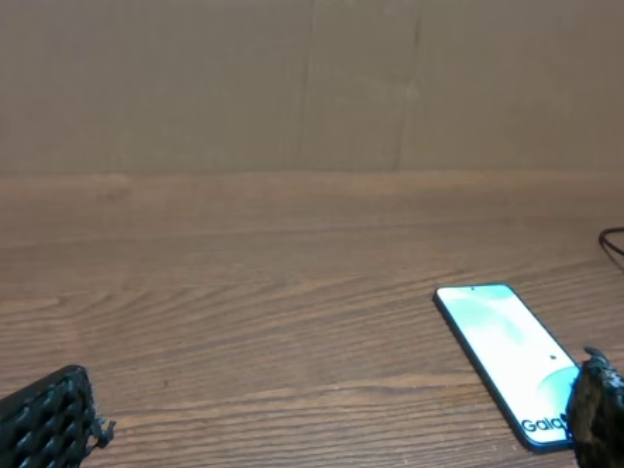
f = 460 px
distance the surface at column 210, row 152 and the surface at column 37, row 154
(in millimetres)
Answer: 205
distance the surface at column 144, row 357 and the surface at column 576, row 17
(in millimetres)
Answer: 689
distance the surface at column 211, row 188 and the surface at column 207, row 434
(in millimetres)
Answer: 346
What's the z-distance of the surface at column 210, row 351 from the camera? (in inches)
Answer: 13.1
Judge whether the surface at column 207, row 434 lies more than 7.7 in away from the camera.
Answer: yes
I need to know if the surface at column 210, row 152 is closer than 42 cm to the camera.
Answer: no
